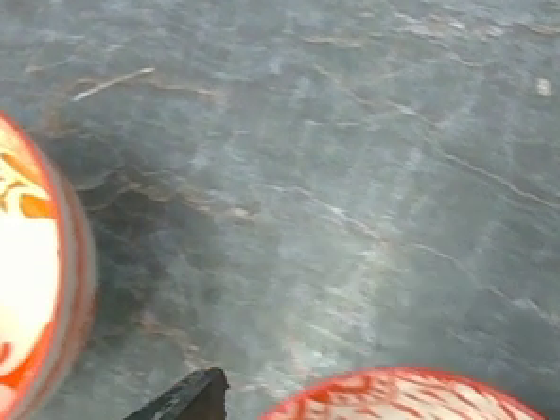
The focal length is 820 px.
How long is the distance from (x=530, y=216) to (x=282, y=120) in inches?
3.60

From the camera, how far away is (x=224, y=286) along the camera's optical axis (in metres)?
0.284

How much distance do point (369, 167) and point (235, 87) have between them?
58 millimetres

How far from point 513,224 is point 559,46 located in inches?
2.29

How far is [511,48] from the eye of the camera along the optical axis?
260mm

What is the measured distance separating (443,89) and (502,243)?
0.054 m

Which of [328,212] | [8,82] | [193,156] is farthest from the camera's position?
[8,82]

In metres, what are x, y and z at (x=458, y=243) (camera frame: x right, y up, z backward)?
(0.057, -0.010, -0.254)

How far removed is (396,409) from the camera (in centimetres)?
21.7

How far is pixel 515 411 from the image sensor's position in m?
0.186

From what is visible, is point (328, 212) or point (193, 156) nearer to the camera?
point (328, 212)

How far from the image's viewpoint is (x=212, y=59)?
0.302 m

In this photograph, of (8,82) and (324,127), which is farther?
(8,82)

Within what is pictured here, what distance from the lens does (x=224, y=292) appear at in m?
0.283

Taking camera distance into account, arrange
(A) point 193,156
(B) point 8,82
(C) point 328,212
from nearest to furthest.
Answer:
(C) point 328,212 → (A) point 193,156 → (B) point 8,82

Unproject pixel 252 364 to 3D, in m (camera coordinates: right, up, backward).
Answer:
(-0.008, -0.052, -0.274)

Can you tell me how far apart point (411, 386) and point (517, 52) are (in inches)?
4.71

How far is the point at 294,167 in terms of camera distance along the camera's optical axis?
28.2cm

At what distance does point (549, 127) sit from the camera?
0.250 metres

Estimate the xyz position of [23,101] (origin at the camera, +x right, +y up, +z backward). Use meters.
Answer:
(-0.094, 0.040, -0.331)

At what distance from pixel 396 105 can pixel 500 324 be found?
0.080m

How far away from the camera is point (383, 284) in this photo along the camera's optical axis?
262 mm
